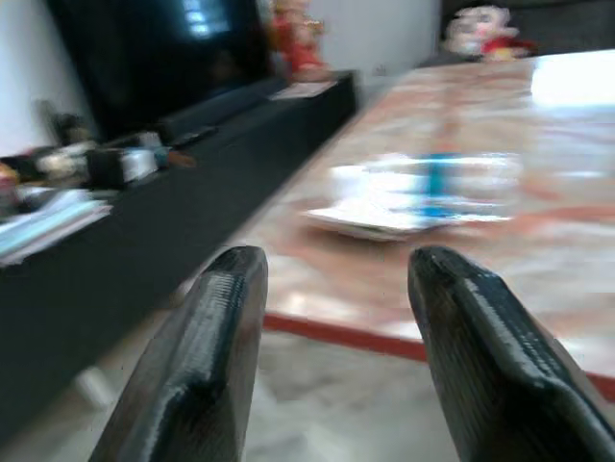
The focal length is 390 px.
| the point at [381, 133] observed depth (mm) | 549 |
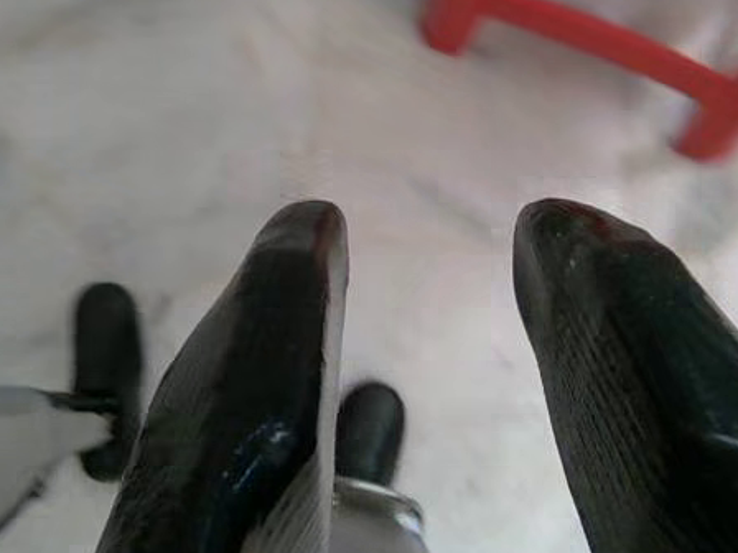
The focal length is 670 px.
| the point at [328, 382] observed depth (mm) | 66 |
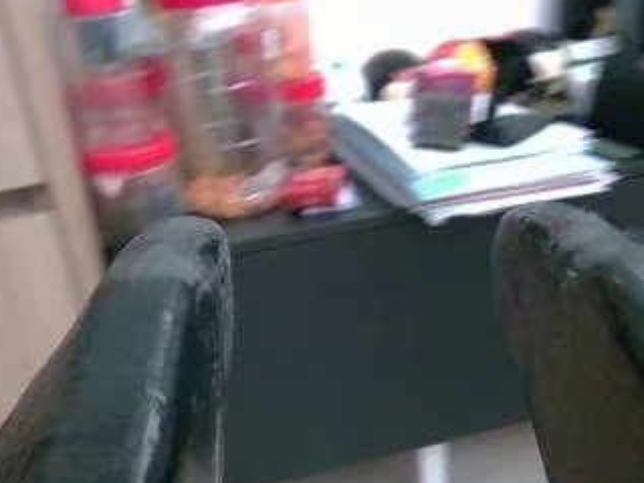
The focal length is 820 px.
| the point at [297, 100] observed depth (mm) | 1026 |
